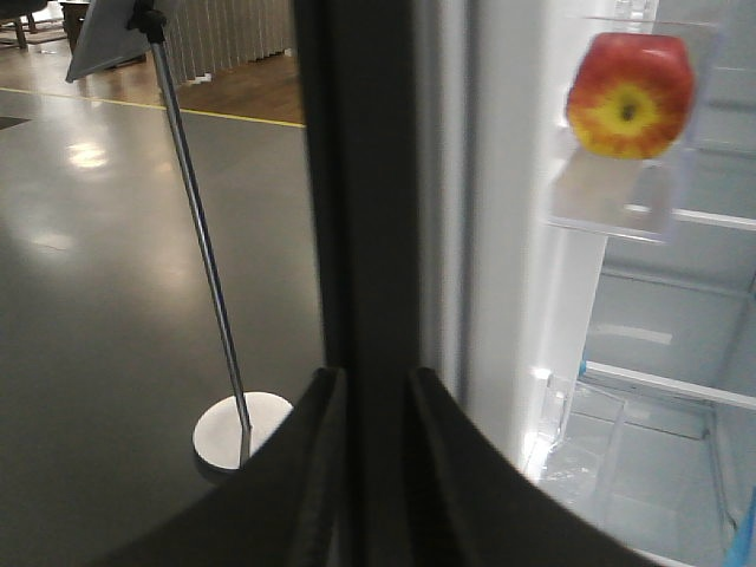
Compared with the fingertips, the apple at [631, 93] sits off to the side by 13.6 cm to the right.
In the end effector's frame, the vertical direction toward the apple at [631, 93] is up.
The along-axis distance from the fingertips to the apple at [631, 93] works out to 21.4 cm.
